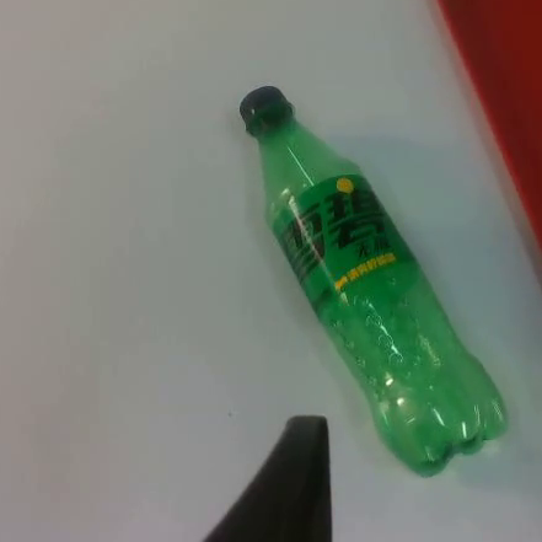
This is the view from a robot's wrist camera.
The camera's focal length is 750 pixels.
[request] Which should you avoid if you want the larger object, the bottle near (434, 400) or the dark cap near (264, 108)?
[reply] The dark cap
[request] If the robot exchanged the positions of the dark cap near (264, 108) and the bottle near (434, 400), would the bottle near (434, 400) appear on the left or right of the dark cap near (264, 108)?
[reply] Left
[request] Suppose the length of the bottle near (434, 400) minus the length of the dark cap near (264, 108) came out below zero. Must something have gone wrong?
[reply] Yes
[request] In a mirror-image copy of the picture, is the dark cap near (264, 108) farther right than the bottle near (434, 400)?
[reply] Yes
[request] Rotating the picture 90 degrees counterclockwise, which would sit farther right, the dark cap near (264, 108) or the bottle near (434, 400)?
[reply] The bottle
